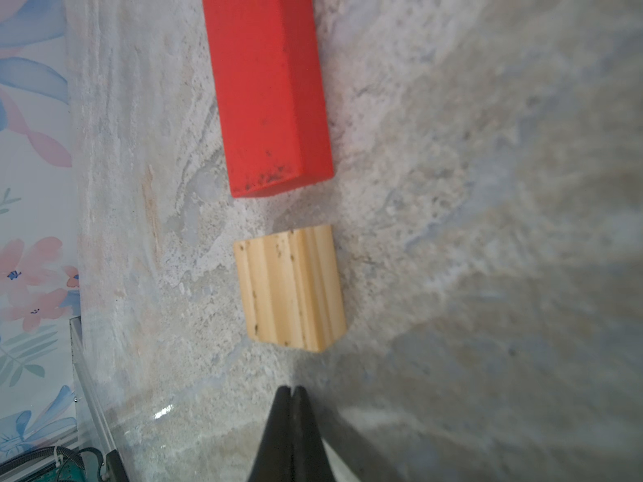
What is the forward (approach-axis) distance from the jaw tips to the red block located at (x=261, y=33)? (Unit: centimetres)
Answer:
1.9 centimetres.
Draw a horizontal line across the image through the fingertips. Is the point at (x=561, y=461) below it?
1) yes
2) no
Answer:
1
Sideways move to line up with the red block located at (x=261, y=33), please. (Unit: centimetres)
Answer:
0.9 centimetres to the left.
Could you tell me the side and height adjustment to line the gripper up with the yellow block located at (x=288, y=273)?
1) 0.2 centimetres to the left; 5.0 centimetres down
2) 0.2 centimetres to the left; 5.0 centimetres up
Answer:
2
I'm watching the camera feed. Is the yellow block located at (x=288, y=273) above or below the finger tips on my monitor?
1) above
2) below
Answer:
1
